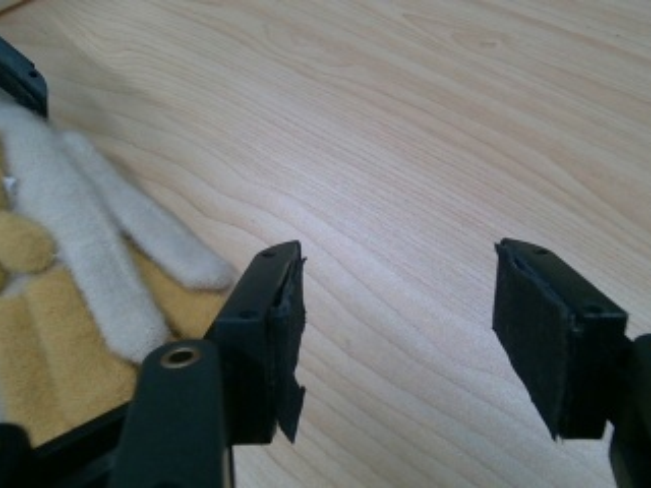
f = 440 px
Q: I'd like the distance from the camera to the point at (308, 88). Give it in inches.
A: around 10.2 inches
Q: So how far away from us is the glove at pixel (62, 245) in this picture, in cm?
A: around 17.7 centimetres
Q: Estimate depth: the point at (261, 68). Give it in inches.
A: around 10.8 inches
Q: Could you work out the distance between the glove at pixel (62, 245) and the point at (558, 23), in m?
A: around 0.299 metres
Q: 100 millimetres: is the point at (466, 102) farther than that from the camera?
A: yes
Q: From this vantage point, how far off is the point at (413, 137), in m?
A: around 0.229 metres
